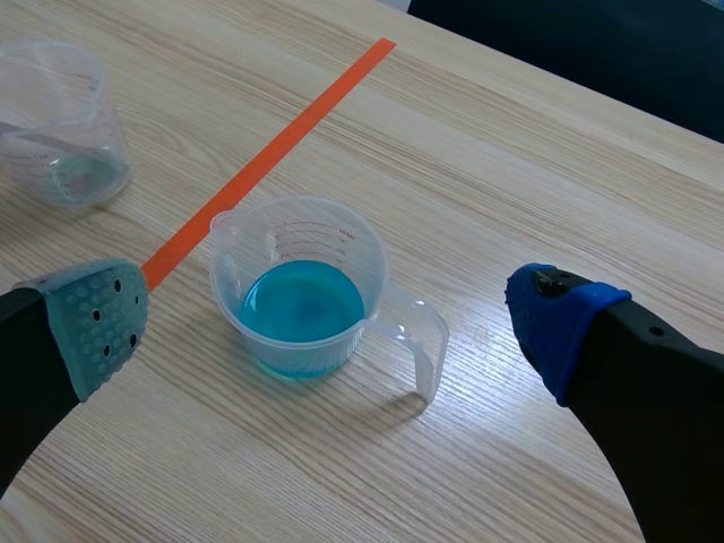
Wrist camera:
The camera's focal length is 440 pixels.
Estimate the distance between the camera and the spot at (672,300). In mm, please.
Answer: 359 millimeters
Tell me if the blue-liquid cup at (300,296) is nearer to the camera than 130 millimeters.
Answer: no
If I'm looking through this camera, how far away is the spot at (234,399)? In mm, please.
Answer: 280 millimeters
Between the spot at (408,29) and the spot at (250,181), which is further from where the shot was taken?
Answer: the spot at (408,29)
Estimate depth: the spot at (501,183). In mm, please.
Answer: 405 millimeters
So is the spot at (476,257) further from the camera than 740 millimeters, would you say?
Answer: no
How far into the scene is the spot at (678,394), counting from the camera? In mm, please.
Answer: 66 millimeters
